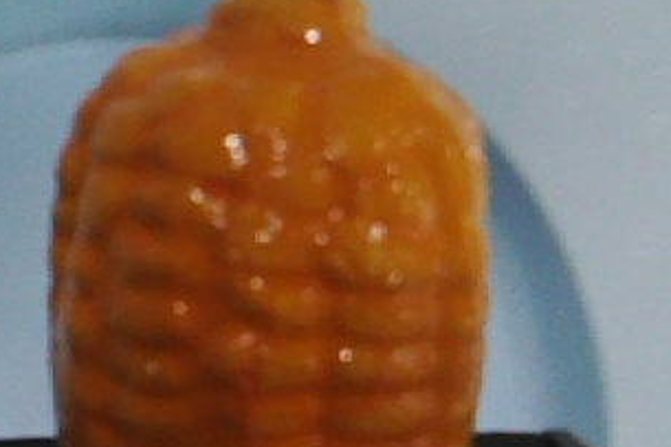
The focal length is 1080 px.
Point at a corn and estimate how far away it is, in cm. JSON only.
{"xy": [267, 249], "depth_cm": 8.7}
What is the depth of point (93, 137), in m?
0.095
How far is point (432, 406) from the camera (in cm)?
9.3
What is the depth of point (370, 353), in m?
0.089
